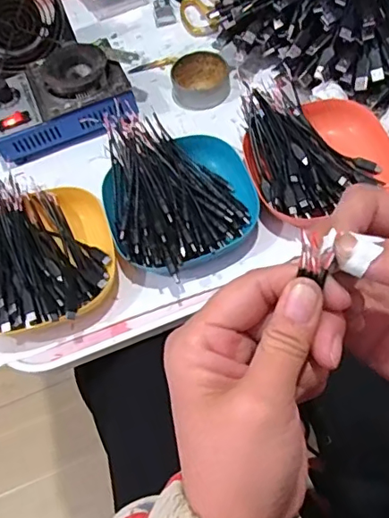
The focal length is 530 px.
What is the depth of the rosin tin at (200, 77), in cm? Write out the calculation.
Edges: (170, 80), (230, 80)
Actual span ≈ 6.7 cm
Apparent span = 230 − 170 = 60 px
Depth = focal length × actual span / apparent span = 530 × 6.7 / 60 = 59.2 cm
